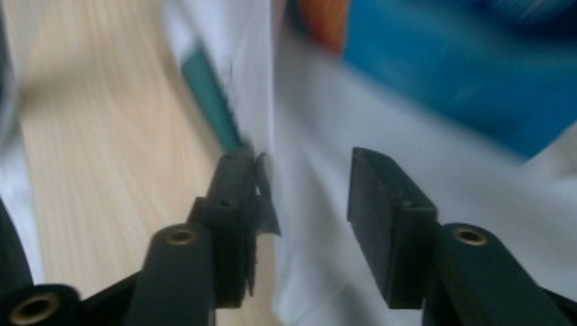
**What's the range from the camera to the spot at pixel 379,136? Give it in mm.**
179 mm

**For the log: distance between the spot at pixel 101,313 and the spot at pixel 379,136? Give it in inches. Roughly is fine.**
6 in

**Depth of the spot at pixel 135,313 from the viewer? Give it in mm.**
51 mm

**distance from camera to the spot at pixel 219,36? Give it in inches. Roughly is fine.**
7 in

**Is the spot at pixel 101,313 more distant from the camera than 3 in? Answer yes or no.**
No

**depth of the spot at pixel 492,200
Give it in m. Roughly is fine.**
0.17 m

